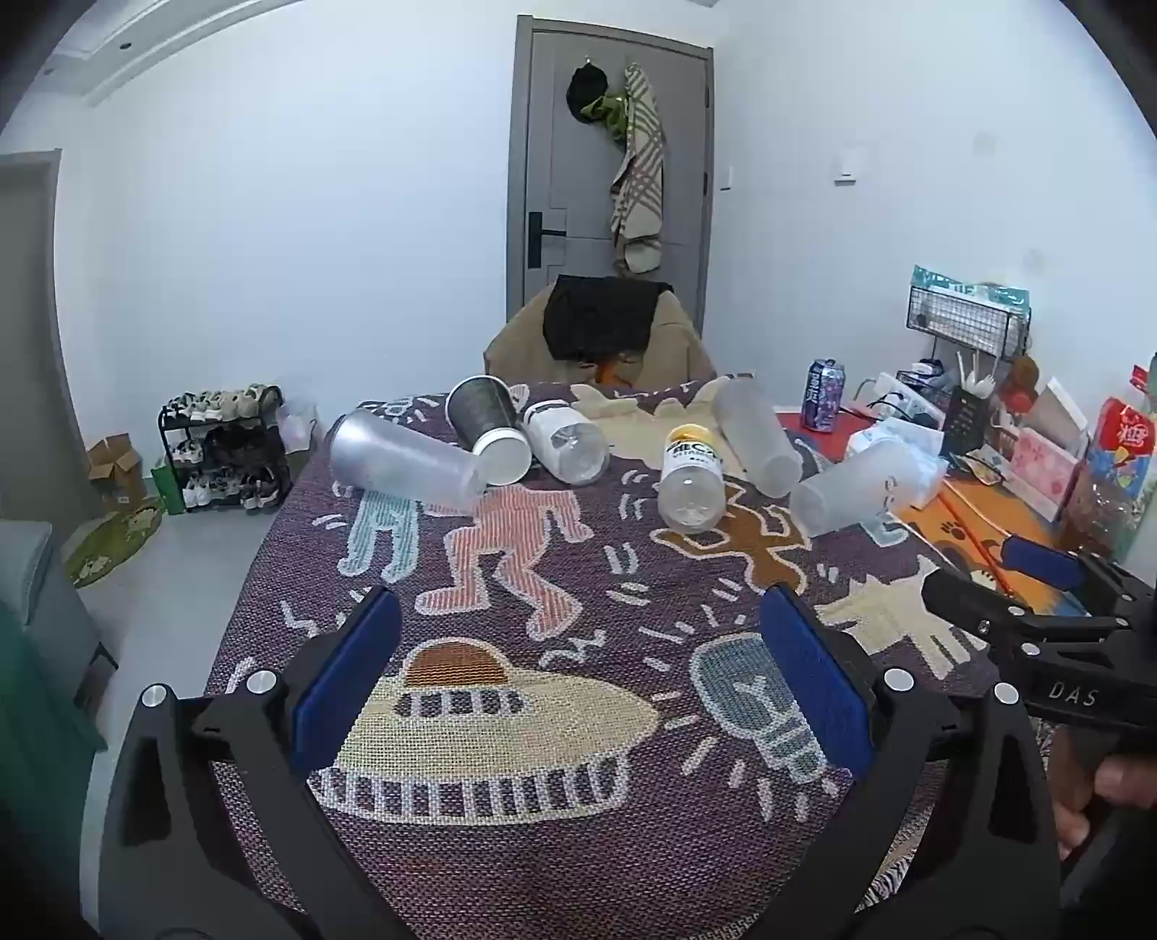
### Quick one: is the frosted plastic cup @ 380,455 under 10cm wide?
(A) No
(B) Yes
(B) Yes

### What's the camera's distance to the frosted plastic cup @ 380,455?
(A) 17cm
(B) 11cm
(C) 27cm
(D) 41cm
(D) 41cm

